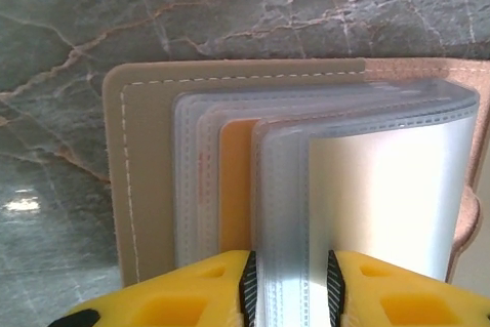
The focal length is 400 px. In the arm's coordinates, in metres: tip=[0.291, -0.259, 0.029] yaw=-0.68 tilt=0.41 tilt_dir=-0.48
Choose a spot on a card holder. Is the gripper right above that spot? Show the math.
Card holder: at (143, 171)
Spot straight below the gripper: (292, 269)
Gap right in the picture ~ -0.028 m
Gap up in the picture ~ 0.024 m
Picture right, in the arm's axes = (cos(yaw), sin(yaw)) = (cos(-0.68), sin(-0.68)) = (0.778, -0.629)
Picture up, in the arm's axes = (-sin(yaw), cos(yaw)) = (0.629, 0.778)
Move = gap right * picture right + gap up * picture up = -0.028 * (0.778, -0.629) + 0.024 * (0.629, 0.778) = (-0.007, 0.036) m
Goal = tip + move = (0.291, -0.259) + (-0.007, 0.036) = (0.284, -0.223) m
Length of the move = sqrt((-0.007)**2 + 0.036**2) = 0.037 m
Lined up (within 0.02 m)? 0.037 >= 0.02, so no
